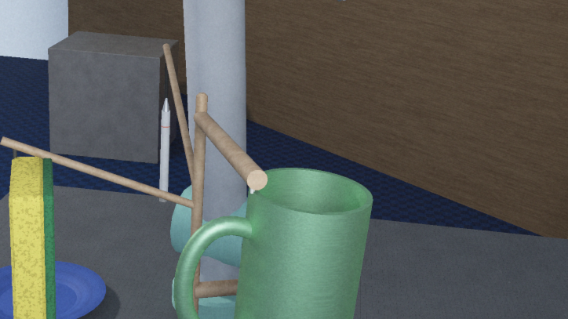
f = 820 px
Range to the pen seen at [165, 148]?
Options: 73.6 cm | 37.1 cm
73.6 cm
Is the mug seen at [287, 260] more in the foreground than the sponge seen at [33, 249]?
Options: No | Yes
Yes
Check: the spot at pixel [225, 229] nearer than 20 cm to camera?
Options: Yes | No
No
Is the spot at pixel [103, 227] at less than 80 cm from the camera?
Options: No | Yes
No
Distance from the mug seen at [287, 260] to the pen seen at [165, 148]?
Options: 24.0 cm | 74.2 cm | 35.0 cm | 51.0 cm
35.0 cm
